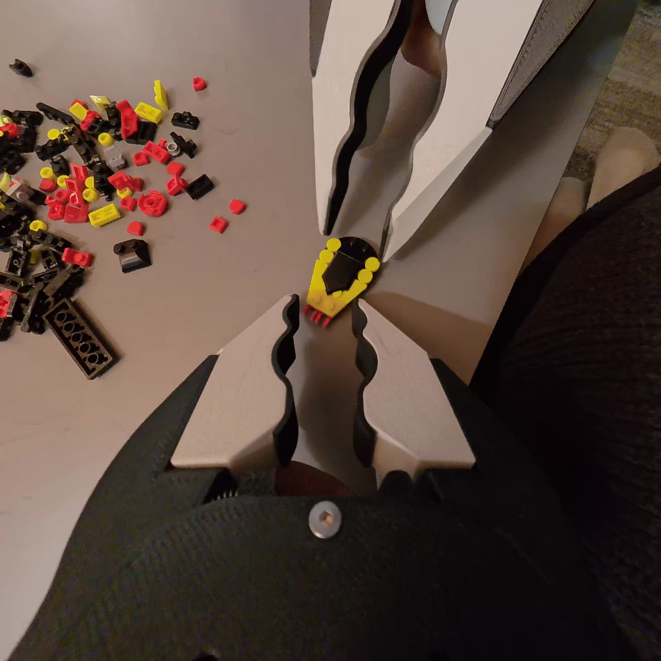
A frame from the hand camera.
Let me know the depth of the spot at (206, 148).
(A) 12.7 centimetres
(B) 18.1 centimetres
B
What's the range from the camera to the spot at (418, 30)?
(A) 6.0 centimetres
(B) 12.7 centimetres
B
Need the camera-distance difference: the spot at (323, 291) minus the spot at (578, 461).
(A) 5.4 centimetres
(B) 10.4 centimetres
A
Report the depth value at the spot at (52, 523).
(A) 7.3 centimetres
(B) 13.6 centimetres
B
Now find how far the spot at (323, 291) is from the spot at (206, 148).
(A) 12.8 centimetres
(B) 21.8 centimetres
A
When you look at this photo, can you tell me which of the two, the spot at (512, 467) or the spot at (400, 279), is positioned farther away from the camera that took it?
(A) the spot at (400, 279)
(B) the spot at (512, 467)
A
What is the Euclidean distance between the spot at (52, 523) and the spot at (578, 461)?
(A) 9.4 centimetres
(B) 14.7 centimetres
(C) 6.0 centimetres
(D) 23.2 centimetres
D
